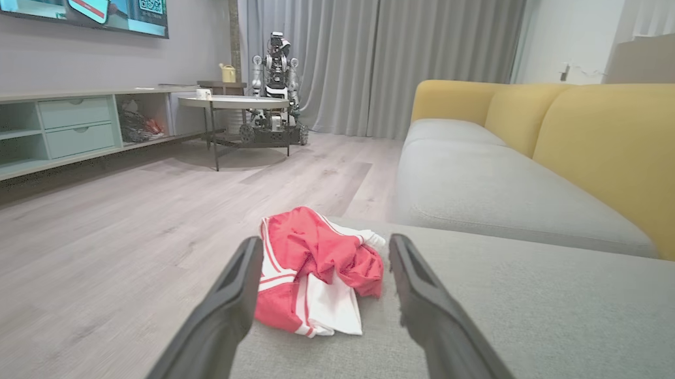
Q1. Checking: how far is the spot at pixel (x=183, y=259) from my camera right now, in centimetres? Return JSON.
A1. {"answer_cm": 111.6}

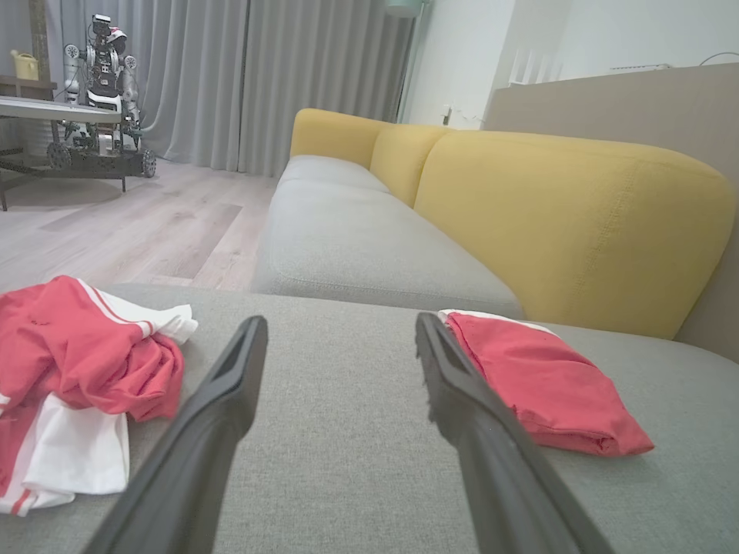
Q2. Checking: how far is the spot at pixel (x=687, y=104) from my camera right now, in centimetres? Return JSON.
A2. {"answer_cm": 92.7}

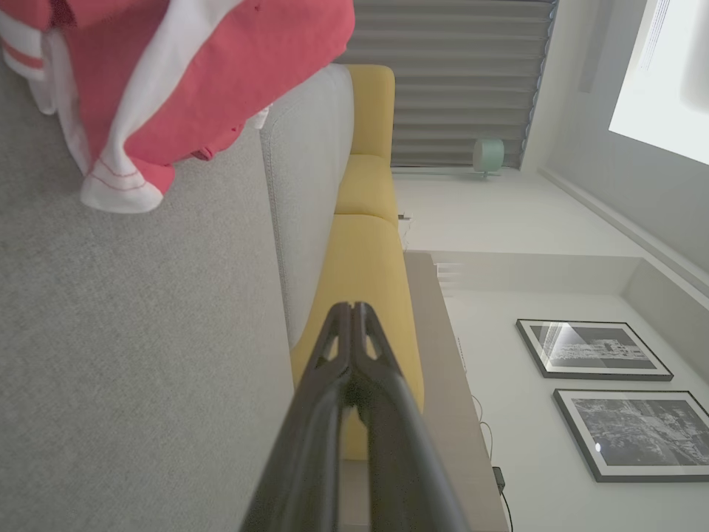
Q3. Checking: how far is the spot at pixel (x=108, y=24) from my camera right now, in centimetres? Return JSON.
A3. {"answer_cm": 12.5}

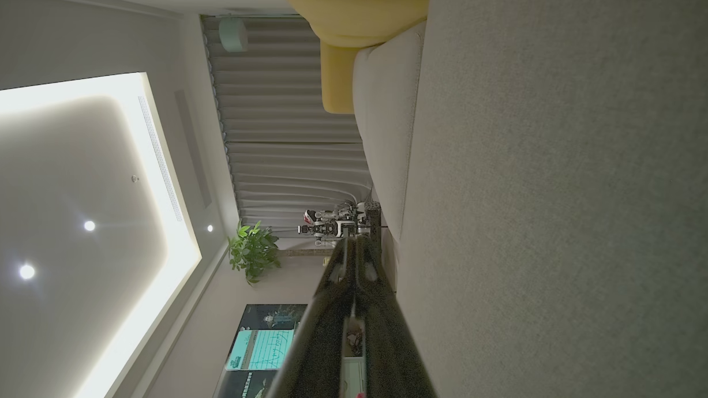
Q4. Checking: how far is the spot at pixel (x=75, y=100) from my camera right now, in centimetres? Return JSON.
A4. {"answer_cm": 217.6}

